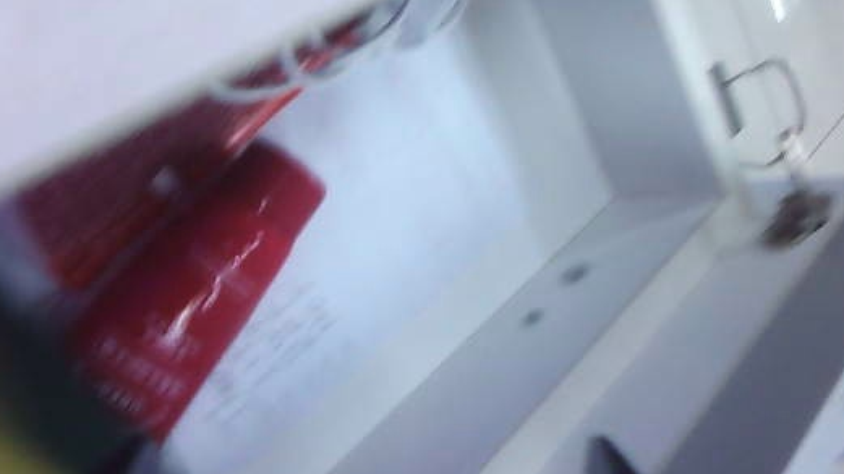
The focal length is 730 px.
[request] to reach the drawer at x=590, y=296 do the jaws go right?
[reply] Yes.
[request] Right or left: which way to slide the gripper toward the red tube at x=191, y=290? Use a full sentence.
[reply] Measured against the claw, the red tube at x=191, y=290 lies left.
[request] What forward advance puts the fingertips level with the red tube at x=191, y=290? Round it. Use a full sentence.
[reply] The along-axis distance from the fingertips to the red tube at x=191, y=290 works out to 11 centimetres.
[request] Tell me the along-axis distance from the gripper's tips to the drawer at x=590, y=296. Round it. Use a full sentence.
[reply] Counting only the direction the gripper points, the drawer at x=590, y=296 is ahead of the jaw tips by 18 centimetres.
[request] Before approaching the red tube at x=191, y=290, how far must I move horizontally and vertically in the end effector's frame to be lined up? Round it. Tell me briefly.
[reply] Move the gripper 7 centimetres left and 7 centimetres down.
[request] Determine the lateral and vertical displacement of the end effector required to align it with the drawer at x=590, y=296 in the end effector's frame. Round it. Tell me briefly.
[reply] Shift 7 centimetres right and 13 centimetres down.
